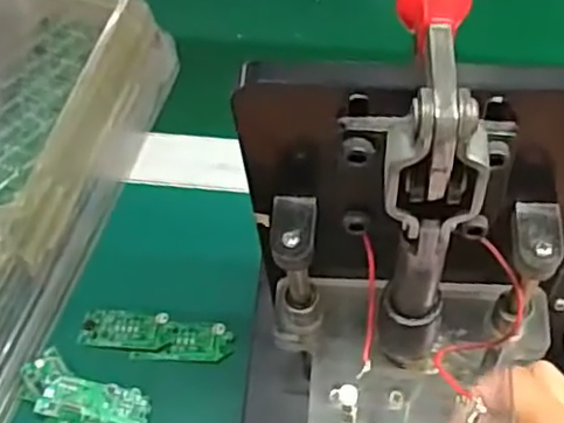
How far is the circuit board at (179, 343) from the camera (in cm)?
44.2
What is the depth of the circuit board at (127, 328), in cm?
44.4
